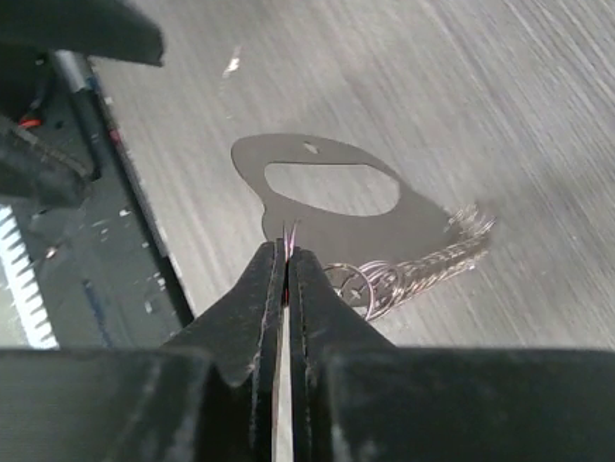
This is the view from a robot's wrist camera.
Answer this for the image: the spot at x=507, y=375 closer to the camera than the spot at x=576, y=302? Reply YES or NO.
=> YES
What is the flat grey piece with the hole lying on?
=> A light grey, wood-grained surface
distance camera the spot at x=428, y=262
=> about 30.2 centimeters
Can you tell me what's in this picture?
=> A dark two-fingered gripper is over a light wood-grained surface, where a flat grey object with a cutout and a bundle of loopy strands along one edge is lying, with a cluttered dark area at the left.
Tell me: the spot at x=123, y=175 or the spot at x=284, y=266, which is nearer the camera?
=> the spot at x=284, y=266
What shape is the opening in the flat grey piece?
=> It is a long, rounded shape, like a half oval with a fairly straight top edge.
